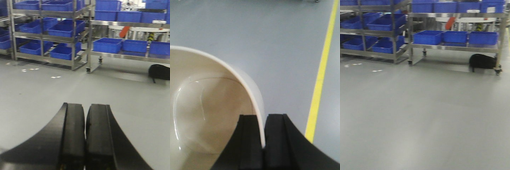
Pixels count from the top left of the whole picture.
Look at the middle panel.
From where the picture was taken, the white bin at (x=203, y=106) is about 0.198 m away.
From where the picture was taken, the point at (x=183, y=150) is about 0.195 m away.
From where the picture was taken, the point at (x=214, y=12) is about 2.275 m away.
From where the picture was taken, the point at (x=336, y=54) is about 1.571 m away.
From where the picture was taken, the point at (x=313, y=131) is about 1.128 m away.
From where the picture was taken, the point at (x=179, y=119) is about 0.196 m away.
